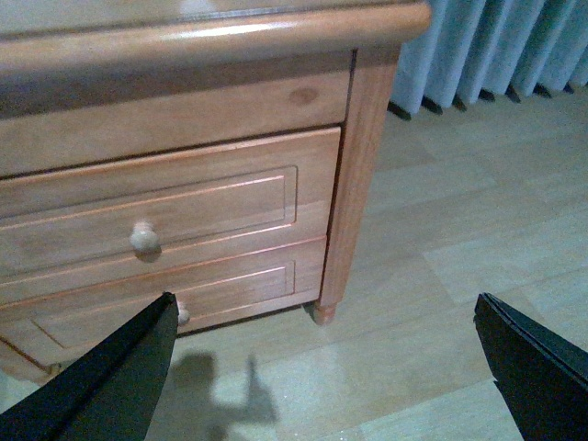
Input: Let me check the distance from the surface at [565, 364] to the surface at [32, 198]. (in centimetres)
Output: 32.7 centimetres
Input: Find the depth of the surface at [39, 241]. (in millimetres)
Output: 306 millimetres
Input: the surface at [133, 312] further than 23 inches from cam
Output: no
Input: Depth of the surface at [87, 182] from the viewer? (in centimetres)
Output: 27.8 centimetres
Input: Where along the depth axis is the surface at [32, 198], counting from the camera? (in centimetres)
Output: 27.5 centimetres
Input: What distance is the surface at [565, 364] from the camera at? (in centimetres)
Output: 7.2 centimetres
